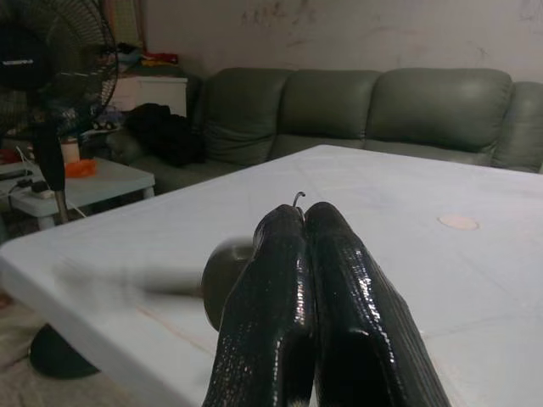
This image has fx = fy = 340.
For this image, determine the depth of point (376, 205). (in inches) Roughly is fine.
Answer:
Around 20 in.
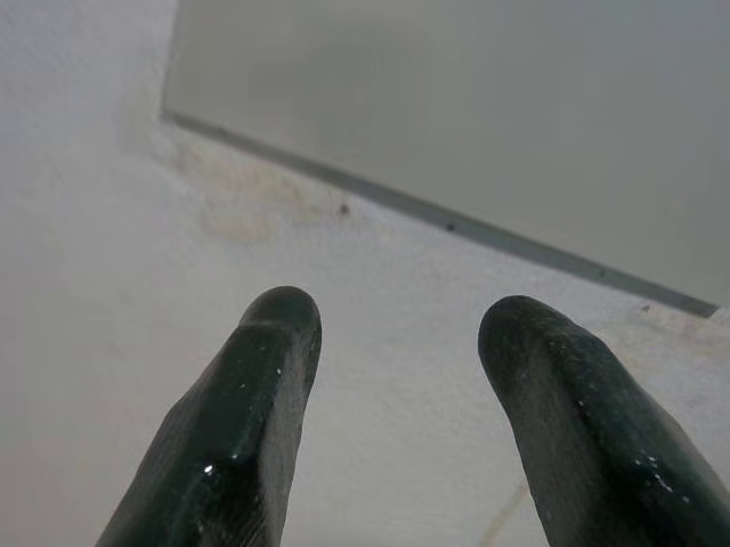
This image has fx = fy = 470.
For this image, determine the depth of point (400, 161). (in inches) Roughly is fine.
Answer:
Around 8 in.
